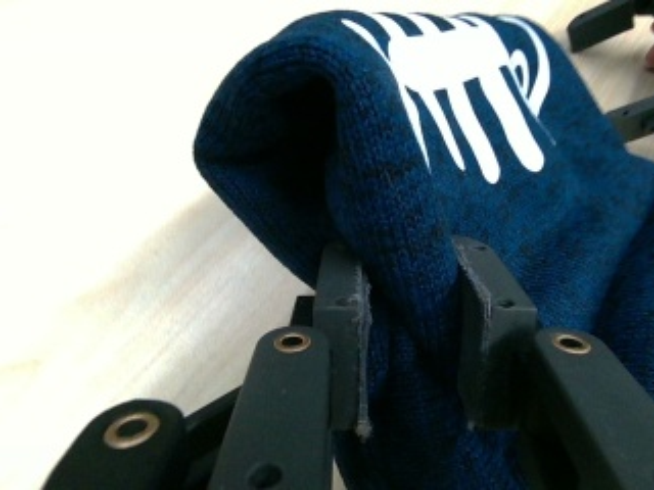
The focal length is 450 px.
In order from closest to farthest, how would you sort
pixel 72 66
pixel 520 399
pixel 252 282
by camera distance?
pixel 520 399 → pixel 252 282 → pixel 72 66

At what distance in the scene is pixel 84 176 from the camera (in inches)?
7.72

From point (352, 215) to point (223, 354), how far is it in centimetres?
9.8

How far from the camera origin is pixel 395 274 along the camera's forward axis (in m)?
0.090

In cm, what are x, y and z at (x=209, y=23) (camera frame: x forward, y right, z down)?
(25.7, -6.6, -12.6)

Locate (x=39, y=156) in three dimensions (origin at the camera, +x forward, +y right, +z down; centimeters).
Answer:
(19.8, -12.1, -3.8)

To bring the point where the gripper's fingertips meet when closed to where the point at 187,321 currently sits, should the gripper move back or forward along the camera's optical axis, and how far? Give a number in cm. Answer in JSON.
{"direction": "forward", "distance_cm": 5.8}

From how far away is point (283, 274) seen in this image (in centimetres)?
18.5

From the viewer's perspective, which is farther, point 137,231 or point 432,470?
point 137,231

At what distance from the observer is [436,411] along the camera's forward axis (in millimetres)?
92

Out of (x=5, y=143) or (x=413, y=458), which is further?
(x=5, y=143)

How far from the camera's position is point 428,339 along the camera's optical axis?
0.091m

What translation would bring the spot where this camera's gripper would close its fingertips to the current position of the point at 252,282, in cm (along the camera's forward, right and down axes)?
(6.9, -4.9, 0.8)

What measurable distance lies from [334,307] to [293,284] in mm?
107

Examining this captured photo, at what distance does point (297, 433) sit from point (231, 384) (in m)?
0.116

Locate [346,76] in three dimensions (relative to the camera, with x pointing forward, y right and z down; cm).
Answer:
(8.2, 0.4, -3.1)

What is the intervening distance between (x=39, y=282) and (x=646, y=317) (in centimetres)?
20.4

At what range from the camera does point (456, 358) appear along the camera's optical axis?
0.092 metres

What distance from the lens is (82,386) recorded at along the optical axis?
155 millimetres

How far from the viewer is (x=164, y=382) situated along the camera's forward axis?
15.9 cm

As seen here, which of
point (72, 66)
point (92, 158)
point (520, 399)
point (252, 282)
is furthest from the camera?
point (72, 66)

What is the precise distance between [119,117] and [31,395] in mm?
125

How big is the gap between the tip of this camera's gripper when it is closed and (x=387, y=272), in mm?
23

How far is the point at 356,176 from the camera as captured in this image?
8.7 centimetres

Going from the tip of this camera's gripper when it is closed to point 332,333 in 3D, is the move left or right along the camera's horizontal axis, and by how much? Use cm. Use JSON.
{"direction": "left", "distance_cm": 1.9}

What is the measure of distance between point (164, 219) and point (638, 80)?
321 mm

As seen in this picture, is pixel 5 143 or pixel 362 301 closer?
pixel 362 301
